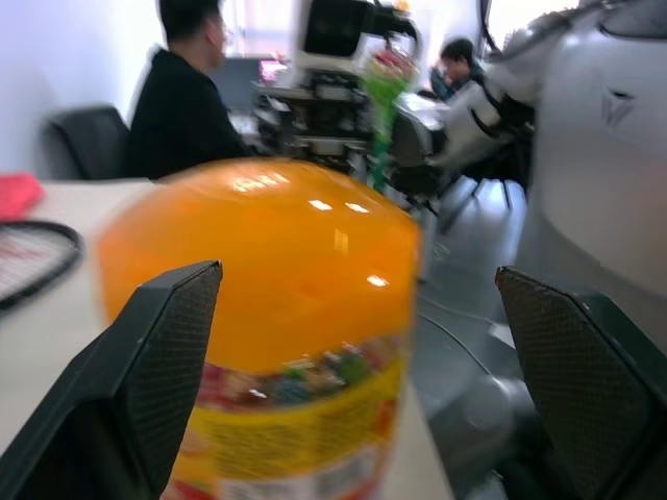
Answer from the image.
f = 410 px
Input: please estimate depth for the spot at (476,402)
Give it in inches.
Output: 20.5
Input: I'd like the distance from the camera to the spot at (323,417). Give it in inches.
Output: 5.6
Input: Please compute the straight-line distance between the spot at (591,65) and the spot at (462,105). Give it in inches.
Output: 6.4
Input: Distance between the spot at (323,417) and the spot at (152,342) please
Give it in inches.
Output: 3.6
Input: I need to know: is the spot at (462,105) over 10 inches from the camera? (Y/N)
Output: Y
Input: checking depth order, the spot at (152,342) or the spot at (497,78) nearer the camera?
Output: spot at (152,342)
Input: Checking: how far is the spot at (476,402) from the spot at (497,78) (inches)?
Output: 15.1
Input: What's the depth to the spot at (356,151) (inches)?
Output: 10.6
